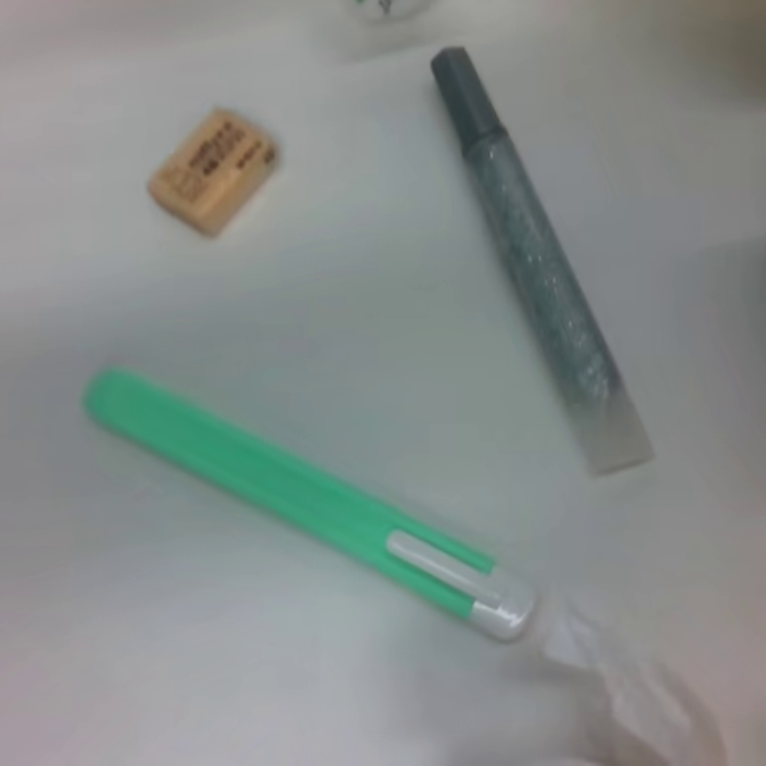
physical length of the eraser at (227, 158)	3.3 centimeters.
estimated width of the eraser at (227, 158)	2.3 centimeters.
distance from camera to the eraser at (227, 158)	26.8 centimeters.
